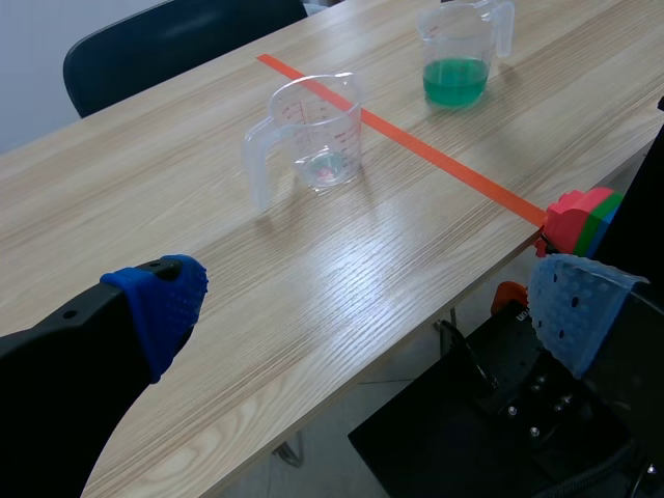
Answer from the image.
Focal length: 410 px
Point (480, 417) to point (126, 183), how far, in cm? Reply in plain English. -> The actual distance between point (480, 417) and point (126, 183) is close to 50.6 cm.
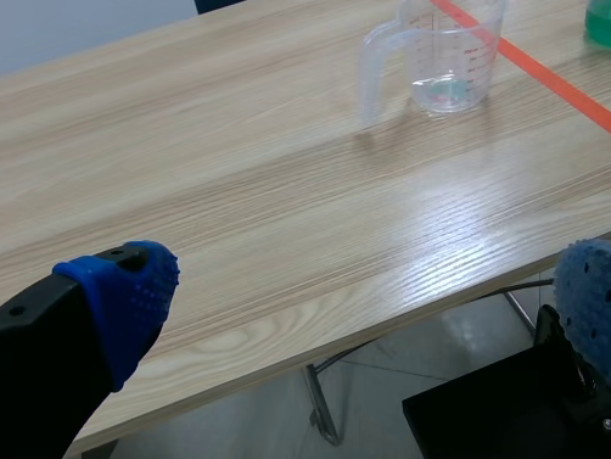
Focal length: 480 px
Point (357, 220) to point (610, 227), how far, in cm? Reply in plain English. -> The actual distance between point (357, 220) and point (610, 227) is close to 17.9 cm.
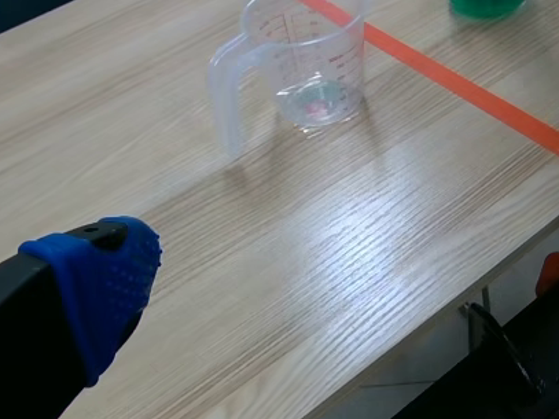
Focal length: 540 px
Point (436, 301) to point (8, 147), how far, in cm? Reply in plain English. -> The actual distance between point (436, 301) and point (8, 147) is close to 39.9 cm.
